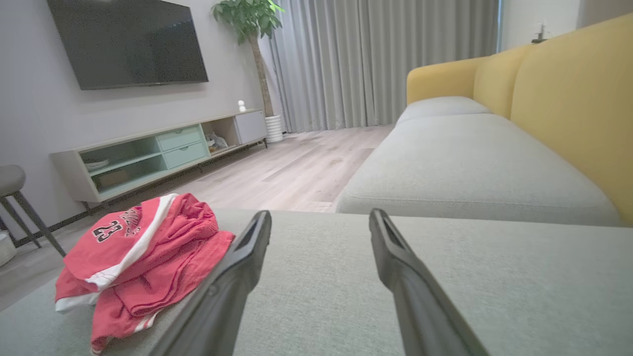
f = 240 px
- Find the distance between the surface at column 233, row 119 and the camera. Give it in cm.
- 260.7 cm.
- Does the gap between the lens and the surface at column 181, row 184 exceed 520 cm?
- Nope.
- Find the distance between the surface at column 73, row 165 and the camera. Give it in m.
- 1.524 m.
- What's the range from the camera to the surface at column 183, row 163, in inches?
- 82.5 in.
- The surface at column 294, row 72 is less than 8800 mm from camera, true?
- Yep.
